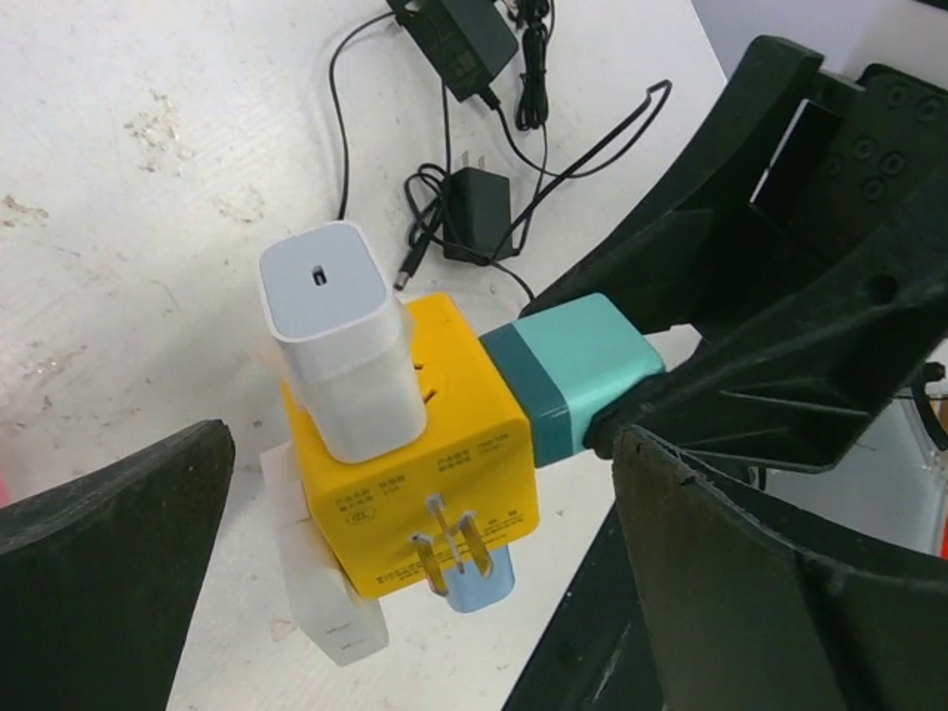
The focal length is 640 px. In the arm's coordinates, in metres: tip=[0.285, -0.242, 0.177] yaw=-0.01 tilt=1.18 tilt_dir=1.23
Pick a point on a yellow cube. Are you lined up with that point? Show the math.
Yellow cube: at (440, 445)
Going straight down, the gripper lands at: (402, 437)
Gap right in the picture ≈ 0.011 m
Gap up in the picture ≈ -0.002 m
Picture right, in the arm's axes = (cos(yaw), sin(yaw)) = (cos(-0.01), sin(-0.01)) = (1.000, -0.010)
Picture up, in the arm's axes = (-sin(yaw), cos(yaw)) = (0.010, 1.000)
Move = gap right × picture right + gap up × picture up = 0.011 × (1.000, -0.010) + (-0.002) × (0.010, 1.000) = (0.011, -0.002) m
New position = tip + move = (0.285, -0.242) + (0.011, -0.002) = (0.296, -0.244) m
Length of the move = √(0.011² + (-0.002)²) = 0.011 m
Lined up (within 0.02 m)? 0.011 < 0.02, so yes
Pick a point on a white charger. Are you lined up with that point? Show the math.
White charger: at (336, 334)
Going straight down, the gripper lands at: (402, 437)
Gap right in the picture ≈ -0.026 m
Gap up in the picture ≈ 0.019 m
Picture right, in the arm's axes = (cos(yaw), sin(yaw)) = (cos(-0.01), sin(-0.01)) = (1.000, -0.010)
Picture up, in the arm's axes = (-sin(yaw), cos(yaw)) = (0.010, 1.000)
Move = gap right × picture right + gap up × picture up = -0.026 × (1.000, -0.010) + 0.019 × (0.010, 1.000) = (-0.026, 0.019) m
New position = tip + move = (0.285, -0.242) + (-0.026, 0.019) = (0.259, -0.223) m
Length of the move = √((-0.026)² + 0.019²) = 0.032 m
Lined up (within 0.02 m)? 0.032 ≥ 0.02, so no
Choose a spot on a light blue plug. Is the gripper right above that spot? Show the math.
Light blue plug: at (477, 581)
Going straight down, the gripper lands at: (402, 437)
Gap right in the picture ≈ 0.050 m
Gap up in the picture ≈ -0.041 m
Picture right, in the arm's axes = (cos(yaw), sin(yaw)) = (cos(-0.01), sin(-0.01)) = (1.000, -0.010)
Picture up, in the arm's axes = (-sin(yaw), cos(yaw)) = (0.010, 1.000)
Move = gap right × picture right + gap up × picture up = 0.050 × (1.000, -0.010) + (-0.041) × (0.010, 1.000) = (0.050, -0.042) m
New position = tip + move = (0.285, -0.242) + (0.050, -0.042) = (0.335, -0.284) m
Length of the move = √(0.050² + (-0.042)²) = 0.065 m
Lined up (within 0.02 m)? 0.065 ≥ 0.02, so no
